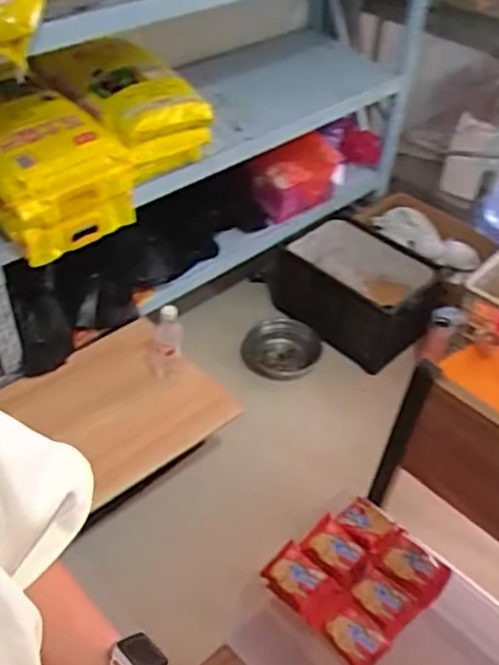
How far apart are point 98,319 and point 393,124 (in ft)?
3.703

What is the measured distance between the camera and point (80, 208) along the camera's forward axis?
1334 mm

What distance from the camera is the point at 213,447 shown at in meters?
1.790

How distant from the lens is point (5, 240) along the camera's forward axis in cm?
130.4

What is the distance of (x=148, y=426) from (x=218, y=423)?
162 millimetres

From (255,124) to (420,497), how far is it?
101.6cm

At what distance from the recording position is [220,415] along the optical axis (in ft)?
4.989

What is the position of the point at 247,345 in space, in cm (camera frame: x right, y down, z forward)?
(-0.5, 3.9, 196.4)

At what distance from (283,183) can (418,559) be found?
118.4cm

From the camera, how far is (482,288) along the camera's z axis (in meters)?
1.989

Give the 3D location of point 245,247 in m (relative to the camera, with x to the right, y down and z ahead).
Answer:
(-0.012, -0.243, 1.891)

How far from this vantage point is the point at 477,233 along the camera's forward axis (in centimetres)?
210.0

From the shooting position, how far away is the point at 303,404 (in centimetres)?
194.3

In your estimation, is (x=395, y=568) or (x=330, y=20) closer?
(x=395, y=568)

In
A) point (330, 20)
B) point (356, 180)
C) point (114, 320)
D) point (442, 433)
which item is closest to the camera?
point (442, 433)

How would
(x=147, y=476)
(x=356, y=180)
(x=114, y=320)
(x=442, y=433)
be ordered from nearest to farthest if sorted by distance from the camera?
(x=442, y=433), (x=147, y=476), (x=114, y=320), (x=356, y=180)

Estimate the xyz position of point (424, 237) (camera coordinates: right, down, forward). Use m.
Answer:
(0.560, -0.306, 2.124)

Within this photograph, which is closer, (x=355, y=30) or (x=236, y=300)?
(x=236, y=300)

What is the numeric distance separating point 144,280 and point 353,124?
2.696 feet

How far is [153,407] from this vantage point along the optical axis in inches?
60.01

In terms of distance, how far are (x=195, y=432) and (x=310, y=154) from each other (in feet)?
2.744

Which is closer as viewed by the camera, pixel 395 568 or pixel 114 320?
pixel 395 568

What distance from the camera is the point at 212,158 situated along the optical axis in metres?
1.646
